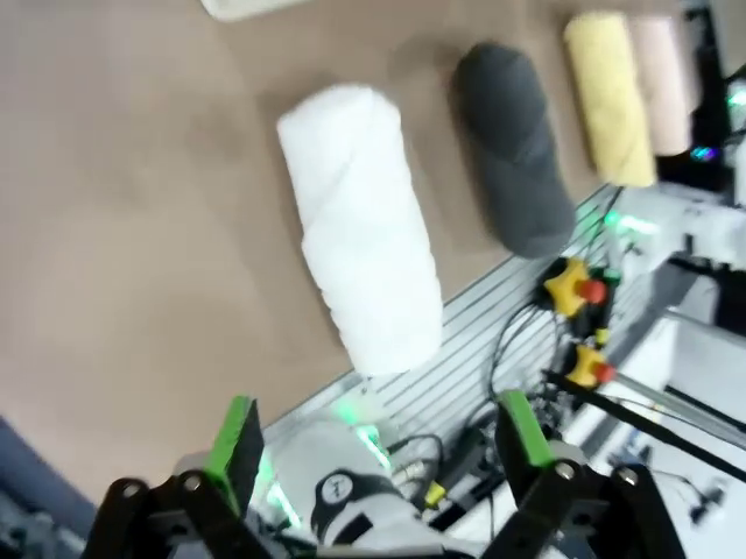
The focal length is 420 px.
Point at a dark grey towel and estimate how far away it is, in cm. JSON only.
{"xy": [498, 87], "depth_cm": 30.3}
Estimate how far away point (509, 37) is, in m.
0.372
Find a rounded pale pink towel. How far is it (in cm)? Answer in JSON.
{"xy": [664, 82], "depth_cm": 44.9}
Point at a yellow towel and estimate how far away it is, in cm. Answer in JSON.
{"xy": [597, 35], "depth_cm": 36.4}
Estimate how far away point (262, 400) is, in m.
0.348
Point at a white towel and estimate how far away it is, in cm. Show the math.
Location: (366, 243)
Edge pixels: (302, 244), (421, 216)
Size in the image = sqrt((421 - 302)^2 + (244 - 216)^2) = 122 px
Actual size ≈ 8.5 cm
Distance from the camera = focal length * actual size / size in the image = 420 * 8.5 / 122 = 29.3 cm
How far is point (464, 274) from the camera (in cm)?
42.1
